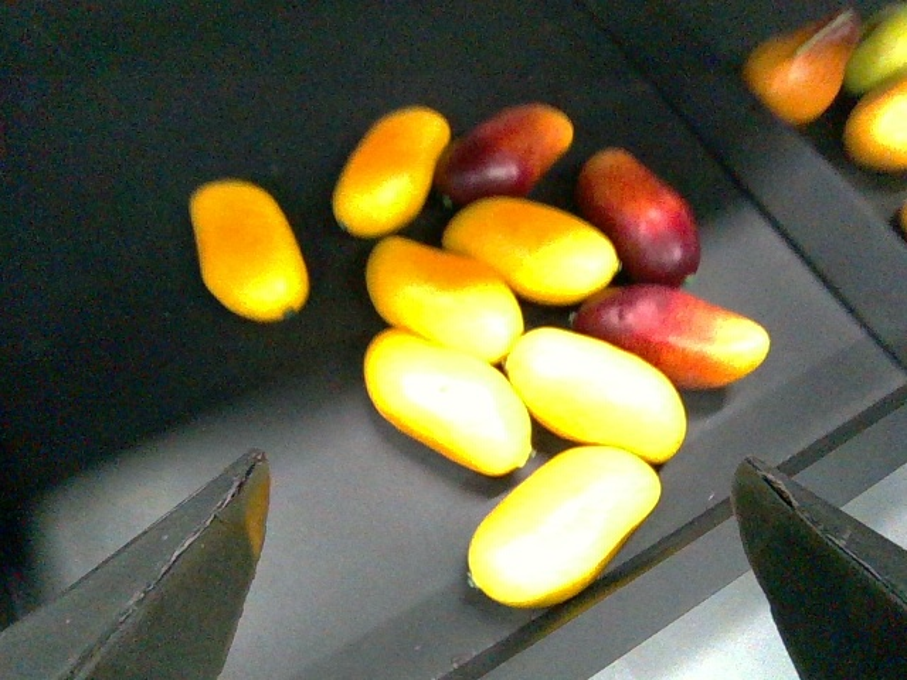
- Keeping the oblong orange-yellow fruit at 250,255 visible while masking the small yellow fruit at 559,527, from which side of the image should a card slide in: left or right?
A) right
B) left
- A
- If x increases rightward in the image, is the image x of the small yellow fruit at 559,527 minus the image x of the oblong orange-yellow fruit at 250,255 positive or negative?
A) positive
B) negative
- A
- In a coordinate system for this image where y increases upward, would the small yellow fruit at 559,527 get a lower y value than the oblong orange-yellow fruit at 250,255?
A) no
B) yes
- B
